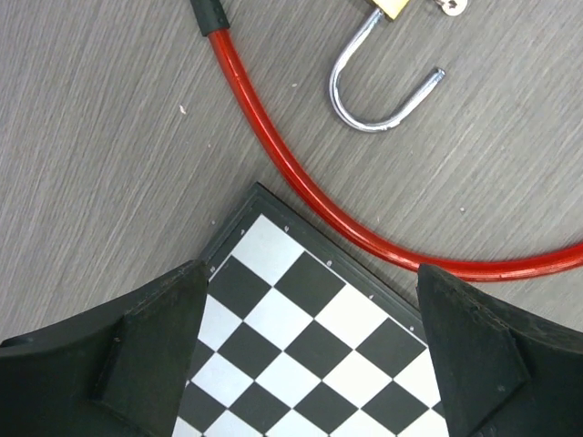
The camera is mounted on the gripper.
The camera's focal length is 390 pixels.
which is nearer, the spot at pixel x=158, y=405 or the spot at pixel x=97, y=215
the spot at pixel x=158, y=405
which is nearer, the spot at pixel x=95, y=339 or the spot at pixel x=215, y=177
the spot at pixel x=95, y=339
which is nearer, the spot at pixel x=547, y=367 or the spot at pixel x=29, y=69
the spot at pixel x=547, y=367
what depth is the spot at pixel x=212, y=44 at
0.239 m
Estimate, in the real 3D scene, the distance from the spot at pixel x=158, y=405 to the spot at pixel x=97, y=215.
0.224 m
